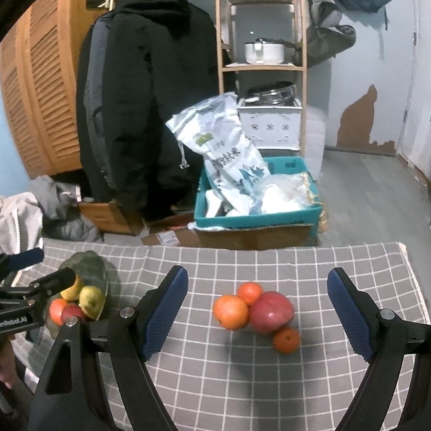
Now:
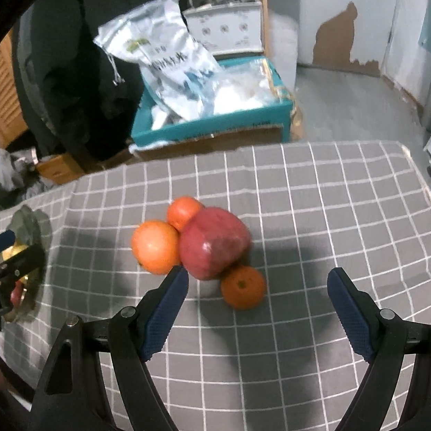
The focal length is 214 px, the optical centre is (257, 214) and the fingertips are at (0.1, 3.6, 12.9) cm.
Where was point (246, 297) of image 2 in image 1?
[290, 345]
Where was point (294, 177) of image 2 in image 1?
[321, 271]
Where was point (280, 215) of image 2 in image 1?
[310, 297]
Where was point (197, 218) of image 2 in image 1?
[265, 298]
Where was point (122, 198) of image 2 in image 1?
[195, 272]
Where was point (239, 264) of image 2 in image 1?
[286, 326]
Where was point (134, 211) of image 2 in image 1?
[205, 283]
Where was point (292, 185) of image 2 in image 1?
[320, 277]
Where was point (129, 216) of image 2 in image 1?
[201, 286]
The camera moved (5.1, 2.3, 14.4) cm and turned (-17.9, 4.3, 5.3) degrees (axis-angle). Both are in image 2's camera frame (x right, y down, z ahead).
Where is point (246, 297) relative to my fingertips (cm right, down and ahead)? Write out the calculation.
Match in image 1: (290, 345)
Lens distortion: too large to triangulate
Depth ≈ 19.0 cm
Right of the camera ≈ -1.0 cm
Down from the camera ≈ 7.8 cm
From the fingertips = (right, down, depth) - fingertips = (-1.0, 7.8, 19.0) - (0.1, 3.6, 12.9) = (-1.1, 4.2, 6.1) cm
Between the fingers? no
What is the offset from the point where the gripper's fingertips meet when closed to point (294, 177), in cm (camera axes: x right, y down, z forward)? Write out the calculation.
Match in image 1: (321, 271)
Lens distortion: too large to triangulate
Depth ≈ 28.0 cm
Right of the camera ≈ 5.0 cm
Down from the camera ≈ -5.0 cm
From the fingertips = (right, down, depth) - fingertips = (5.0, -5.0, 28.0) - (0.1, 3.6, 12.9) = (4.9, -8.6, 15.1) cm
Between the fingers? no
